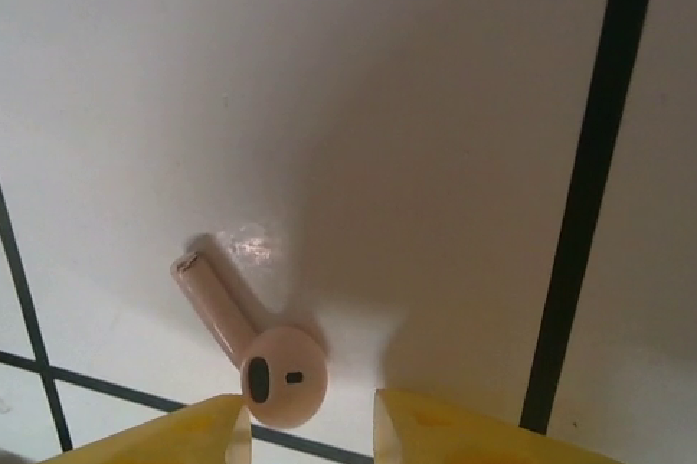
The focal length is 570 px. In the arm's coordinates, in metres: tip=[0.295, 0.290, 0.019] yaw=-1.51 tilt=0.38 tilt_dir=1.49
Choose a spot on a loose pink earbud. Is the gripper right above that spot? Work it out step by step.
Loose pink earbud: at (255, 350)
Spot straight below the gripper: (310, 422)
Error right in the image ≈ -0.009 m
Error up in the image ≈ 0.012 m
Image right, in the arm's axes = (cos(yaw), sin(yaw)) = (cos(-1.51), sin(-1.51)) = (0.061, -0.998)
Image up, in the arm's axes = (-sin(yaw), cos(yaw)) = (0.998, 0.061)
Move = error right × image right + error up × image up = -0.009 × (0.061, -0.998) + 0.012 × (0.998, 0.061) = (0.011, 0.010) m
New position = tip + move = (0.295, 0.290) + (0.011, 0.010) = (0.306, 0.300) m
Distance to move = √(0.011² + 0.010²) = 0.015 m
Lined up (within 0.02 m)? 0.015 < 0.02, so yes
